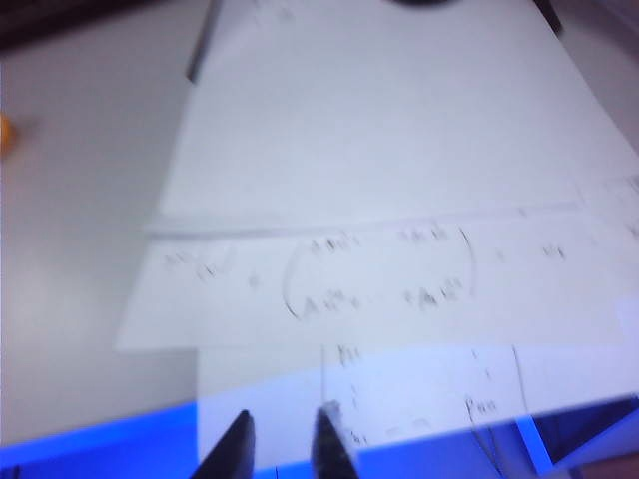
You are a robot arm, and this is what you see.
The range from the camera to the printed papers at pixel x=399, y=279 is 20.3 cm.
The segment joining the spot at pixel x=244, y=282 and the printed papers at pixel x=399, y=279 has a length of 7.3 cm.
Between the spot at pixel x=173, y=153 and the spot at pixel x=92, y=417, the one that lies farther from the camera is the spot at pixel x=173, y=153.
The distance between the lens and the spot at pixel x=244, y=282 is 21.5 cm.
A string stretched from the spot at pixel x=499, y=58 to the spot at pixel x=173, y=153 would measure 21.2 cm.
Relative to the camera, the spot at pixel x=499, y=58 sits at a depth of 28.5 cm.
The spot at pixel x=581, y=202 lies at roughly 21.4 cm from the camera.
